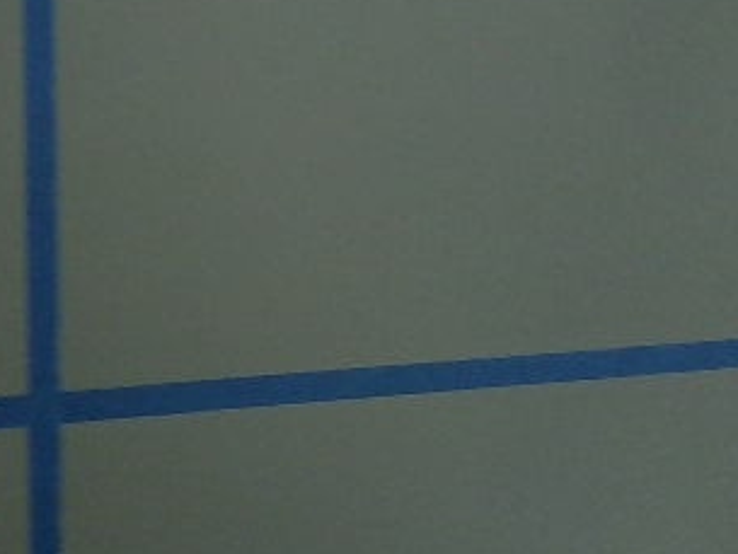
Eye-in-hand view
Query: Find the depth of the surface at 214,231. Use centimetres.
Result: 33.7
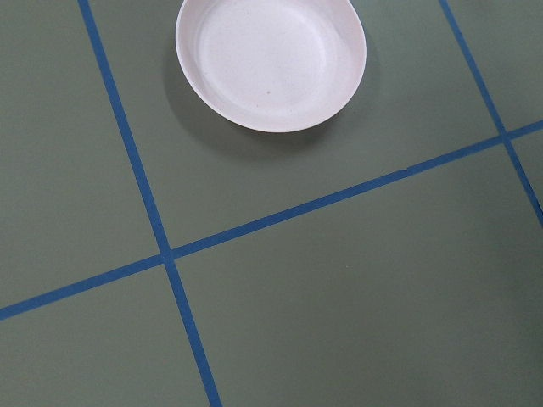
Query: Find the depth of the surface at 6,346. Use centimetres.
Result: 35.2
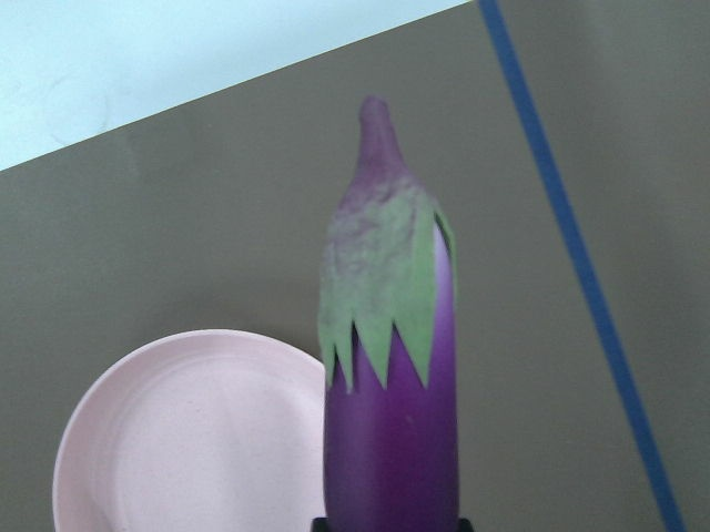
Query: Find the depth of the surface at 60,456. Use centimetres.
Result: 29.9
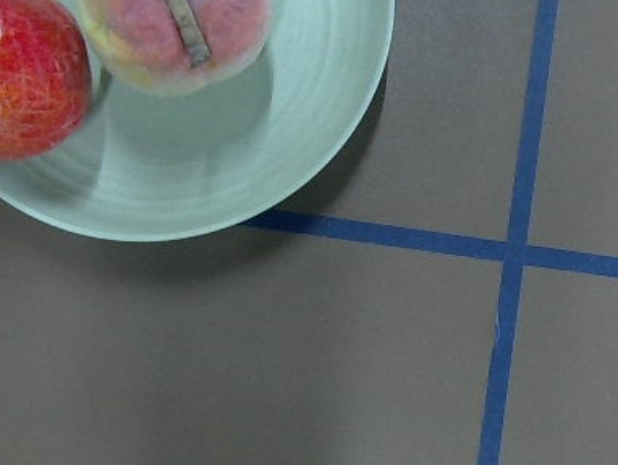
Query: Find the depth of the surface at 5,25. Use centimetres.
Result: 31.7
